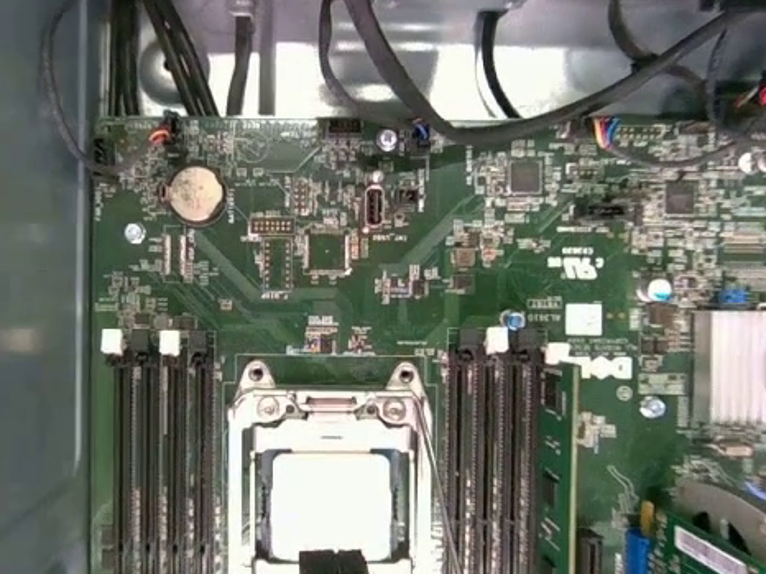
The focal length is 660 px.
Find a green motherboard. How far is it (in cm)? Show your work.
Position in the image: (498, 298)
Opposite edges: (91, 386), (724, 394)
Apparent span = sqrt((724 - 91)^2 + (394 - 386)^2) = 633 px
True span: about 23.1 cm
Distance = focal length * true span / apparent span = 660 * 23.1 / 633 = 24.1 cm
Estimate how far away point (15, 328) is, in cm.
18.8
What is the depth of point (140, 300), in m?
0.246
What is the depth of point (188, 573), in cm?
24.4
